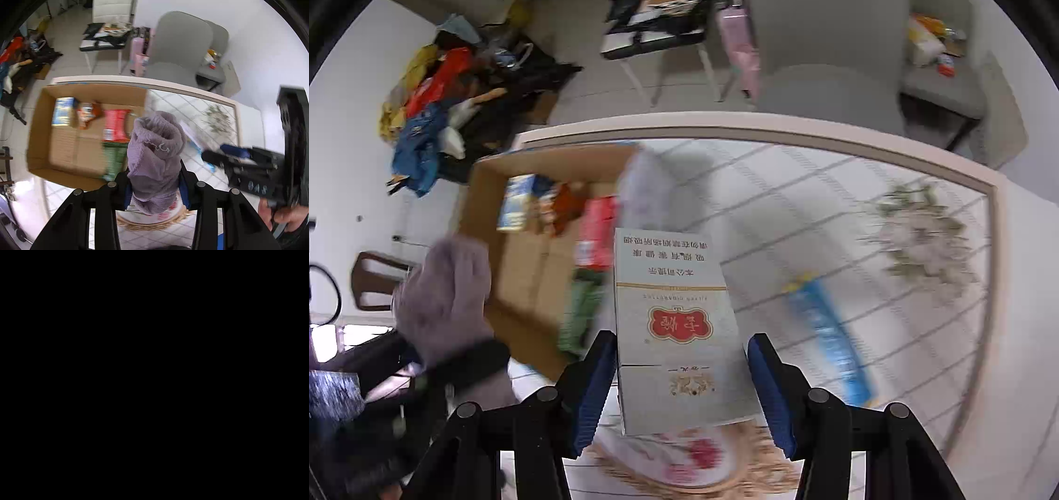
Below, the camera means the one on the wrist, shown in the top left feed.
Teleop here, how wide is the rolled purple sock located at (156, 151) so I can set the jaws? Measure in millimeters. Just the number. 45
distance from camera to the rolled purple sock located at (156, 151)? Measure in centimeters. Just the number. 8.9
